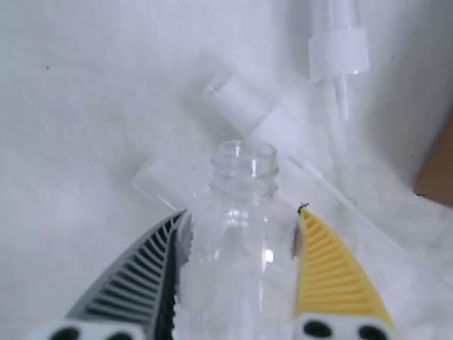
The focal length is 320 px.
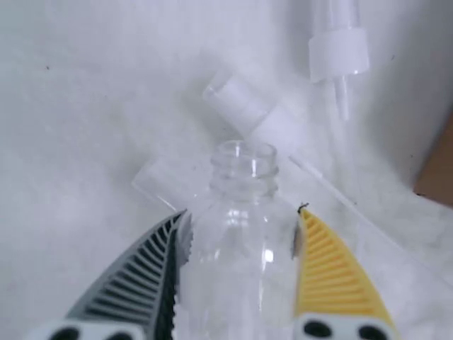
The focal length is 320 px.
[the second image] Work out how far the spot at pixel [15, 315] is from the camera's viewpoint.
5.9 inches.
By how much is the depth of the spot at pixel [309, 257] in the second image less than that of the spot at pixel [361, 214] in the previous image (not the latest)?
0.9 inches.
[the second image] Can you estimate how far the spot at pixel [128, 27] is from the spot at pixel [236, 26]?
1.8 inches.
